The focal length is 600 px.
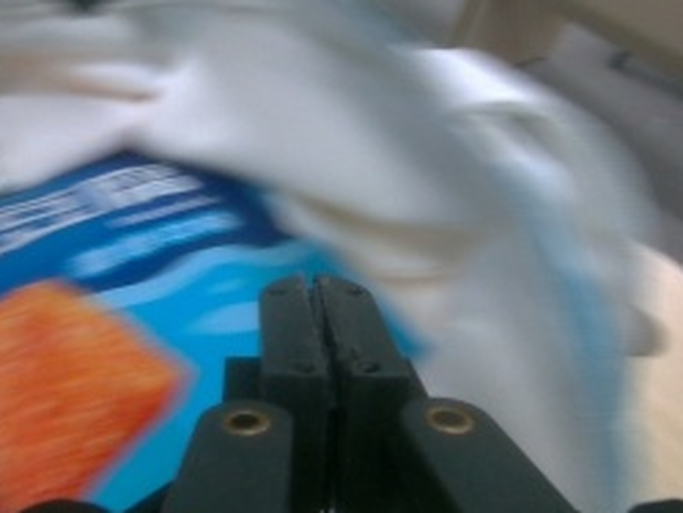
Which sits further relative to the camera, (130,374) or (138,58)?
(138,58)

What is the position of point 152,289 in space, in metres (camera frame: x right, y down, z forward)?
(-0.058, 0.010, 0.177)

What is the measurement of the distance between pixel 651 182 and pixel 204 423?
2.072 metres

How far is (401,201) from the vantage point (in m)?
0.217

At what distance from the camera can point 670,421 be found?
337mm

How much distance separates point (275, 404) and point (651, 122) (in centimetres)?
239.0

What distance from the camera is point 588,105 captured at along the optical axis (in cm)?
215.0

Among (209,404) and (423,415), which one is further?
(209,404)

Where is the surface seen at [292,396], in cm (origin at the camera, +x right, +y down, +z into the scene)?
(-0.6, 1.8, 7.6)

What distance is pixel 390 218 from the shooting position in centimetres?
21.8

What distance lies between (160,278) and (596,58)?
100.22 inches

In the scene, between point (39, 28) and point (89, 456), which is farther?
point (39, 28)

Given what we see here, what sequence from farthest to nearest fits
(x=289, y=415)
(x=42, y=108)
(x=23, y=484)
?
1. (x=42, y=108)
2. (x=23, y=484)
3. (x=289, y=415)

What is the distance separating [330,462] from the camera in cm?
8.0

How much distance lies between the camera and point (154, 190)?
22.8cm

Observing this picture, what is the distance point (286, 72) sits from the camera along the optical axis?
0.771 ft

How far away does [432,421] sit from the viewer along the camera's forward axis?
71mm

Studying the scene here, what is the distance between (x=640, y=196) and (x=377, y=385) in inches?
77.07

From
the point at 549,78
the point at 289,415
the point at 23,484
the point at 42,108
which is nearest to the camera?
the point at 289,415

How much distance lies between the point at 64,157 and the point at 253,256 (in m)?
0.101

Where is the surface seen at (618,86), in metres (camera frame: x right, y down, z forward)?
(0.966, -0.600, 2.300)

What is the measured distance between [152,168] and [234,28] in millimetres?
66

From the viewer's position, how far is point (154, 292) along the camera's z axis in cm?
17.7
